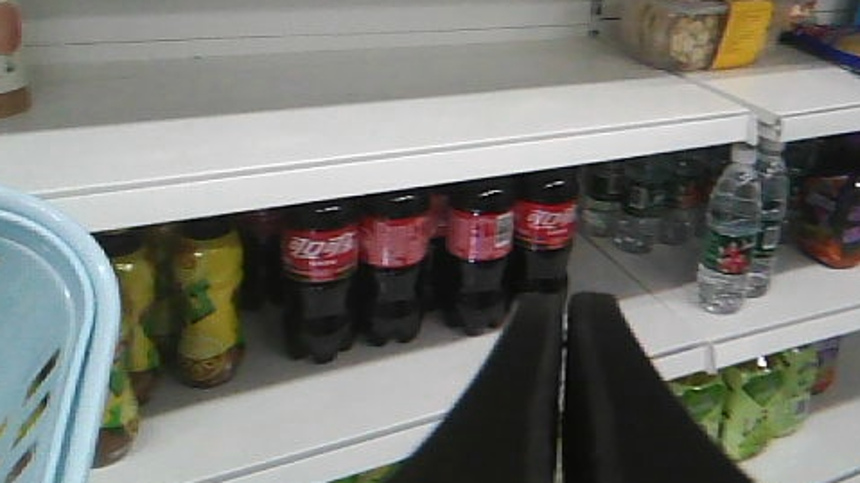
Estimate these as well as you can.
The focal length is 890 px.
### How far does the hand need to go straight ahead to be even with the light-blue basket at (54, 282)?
17.0 centimetres.

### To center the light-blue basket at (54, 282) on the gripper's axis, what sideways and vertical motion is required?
17.3 centimetres left, 8.6 centimetres down.

